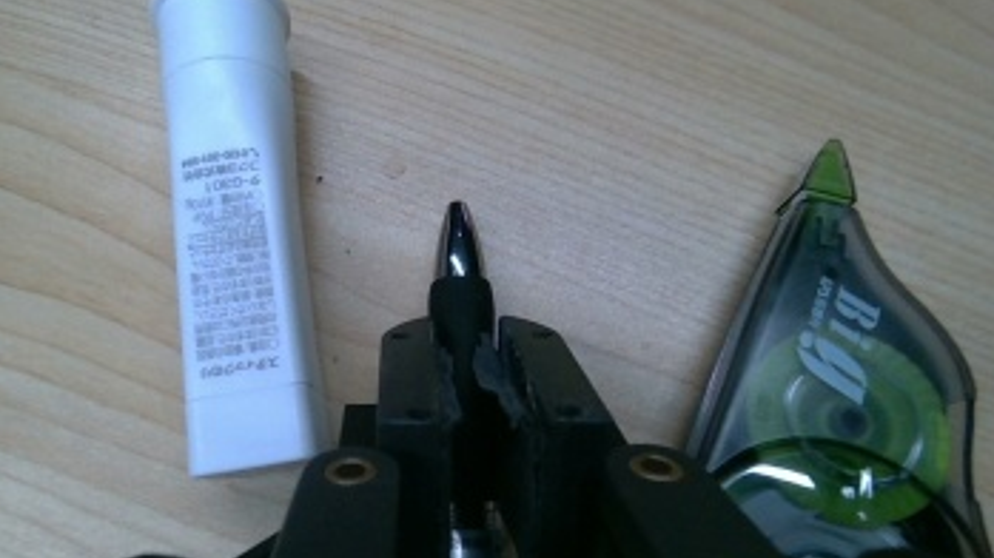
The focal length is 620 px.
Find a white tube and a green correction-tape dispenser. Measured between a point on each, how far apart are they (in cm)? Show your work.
White tube: pixel (234, 251), depth ~ 10.0 cm
Green correction-tape dispenser: pixel (844, 397), depth ~ 9.8 cm
Gap in the image plane ~ 10.0 cm
Depth gap = 10.0 - 9.8 = 0.2 cm
Distance = sqrt(gap in the image plane**2 + depth gap**2) = sqrt(10.0**2 + 0.2**2) = 10.0 cm
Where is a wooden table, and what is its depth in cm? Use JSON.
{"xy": [667, 112], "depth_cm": 12.9}
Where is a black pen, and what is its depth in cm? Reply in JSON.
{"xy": [459, 288], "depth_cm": 9.4}
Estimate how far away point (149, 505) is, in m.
0.111
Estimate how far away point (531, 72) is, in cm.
13.3
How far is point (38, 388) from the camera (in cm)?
11.8
